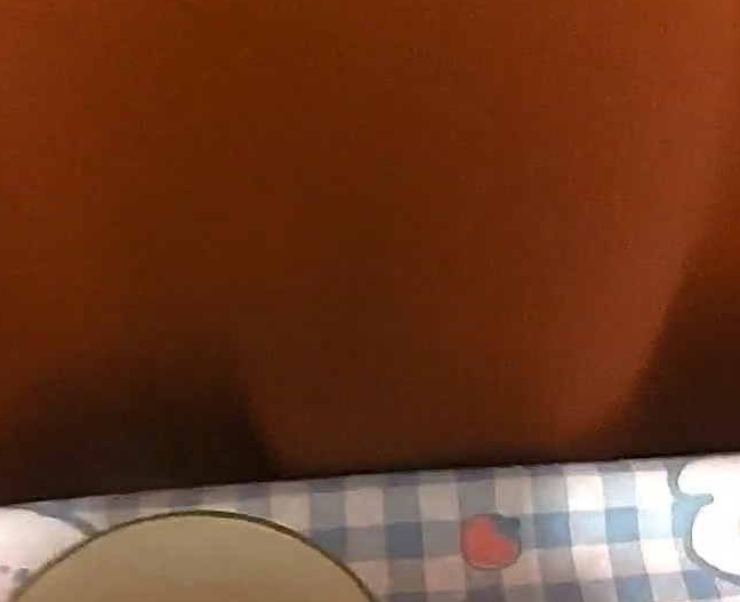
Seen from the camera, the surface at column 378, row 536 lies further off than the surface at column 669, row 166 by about seven centimetres.
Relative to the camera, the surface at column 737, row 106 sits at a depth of seventeen centimetres.
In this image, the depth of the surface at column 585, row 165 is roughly nineteen centimetres.
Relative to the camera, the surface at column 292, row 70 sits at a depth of seventeen centimetres.
